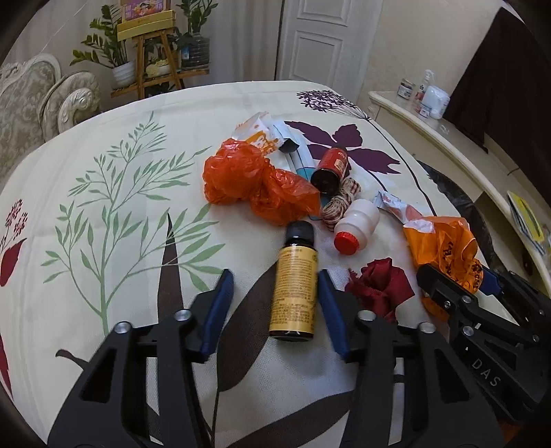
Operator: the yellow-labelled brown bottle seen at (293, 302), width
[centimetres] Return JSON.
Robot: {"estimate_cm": 2.2}
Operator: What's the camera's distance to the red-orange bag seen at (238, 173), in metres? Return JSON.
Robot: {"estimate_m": 0.123}
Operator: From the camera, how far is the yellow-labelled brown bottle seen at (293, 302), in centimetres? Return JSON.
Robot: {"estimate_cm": 10.0}
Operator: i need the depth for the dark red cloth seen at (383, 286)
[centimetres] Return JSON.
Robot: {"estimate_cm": 10.4}
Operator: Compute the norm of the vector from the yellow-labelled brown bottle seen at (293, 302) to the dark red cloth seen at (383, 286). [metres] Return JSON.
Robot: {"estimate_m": 0.051}
